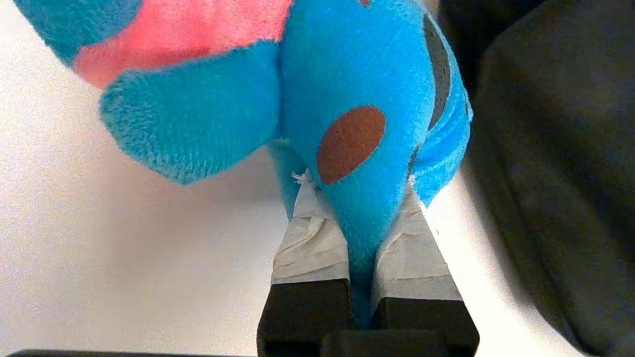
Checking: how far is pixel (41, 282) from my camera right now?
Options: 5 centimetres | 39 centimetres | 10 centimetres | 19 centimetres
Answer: 19 centimetres
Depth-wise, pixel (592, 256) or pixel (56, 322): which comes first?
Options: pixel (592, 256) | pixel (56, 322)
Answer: pixel (56, 322)
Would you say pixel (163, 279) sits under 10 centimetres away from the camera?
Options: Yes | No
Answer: No
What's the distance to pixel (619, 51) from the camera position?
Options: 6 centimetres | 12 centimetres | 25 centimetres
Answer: 25 centimetres
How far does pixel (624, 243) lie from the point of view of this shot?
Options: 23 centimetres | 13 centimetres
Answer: 23 centimetres
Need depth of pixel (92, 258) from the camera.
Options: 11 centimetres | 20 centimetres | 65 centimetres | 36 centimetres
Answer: 20 centimetres
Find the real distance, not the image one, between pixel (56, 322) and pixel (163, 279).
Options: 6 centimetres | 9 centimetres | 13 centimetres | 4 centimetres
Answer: 6 centimetres
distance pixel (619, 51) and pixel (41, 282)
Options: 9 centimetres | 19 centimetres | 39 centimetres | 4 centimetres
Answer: 39 centimetres
